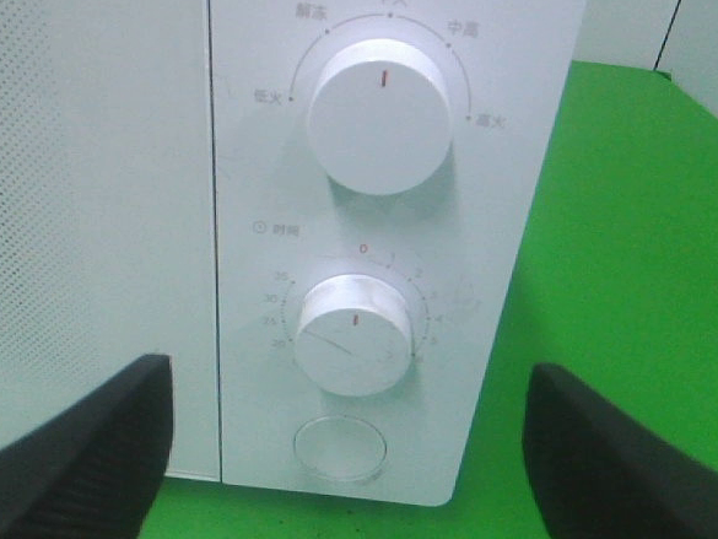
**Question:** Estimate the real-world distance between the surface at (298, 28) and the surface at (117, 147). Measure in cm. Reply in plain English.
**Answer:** Just about 6.5 cm.

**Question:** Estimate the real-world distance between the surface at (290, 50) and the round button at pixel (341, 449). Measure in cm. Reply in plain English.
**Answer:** Just about 15.0 cm.

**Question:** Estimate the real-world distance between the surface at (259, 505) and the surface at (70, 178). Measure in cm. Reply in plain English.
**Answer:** Just about 15.6 cm.

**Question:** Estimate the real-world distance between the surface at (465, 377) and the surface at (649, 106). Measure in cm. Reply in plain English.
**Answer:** Just about 70.3 cm.

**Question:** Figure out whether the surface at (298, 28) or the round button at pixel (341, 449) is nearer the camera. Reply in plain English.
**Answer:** The surface at (298, 28) is in front.

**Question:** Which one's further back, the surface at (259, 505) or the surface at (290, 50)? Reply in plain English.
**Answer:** the surface at (259, 505)

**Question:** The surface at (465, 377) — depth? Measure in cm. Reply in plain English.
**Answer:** Roughly 21.9 cm from the viewpoint.

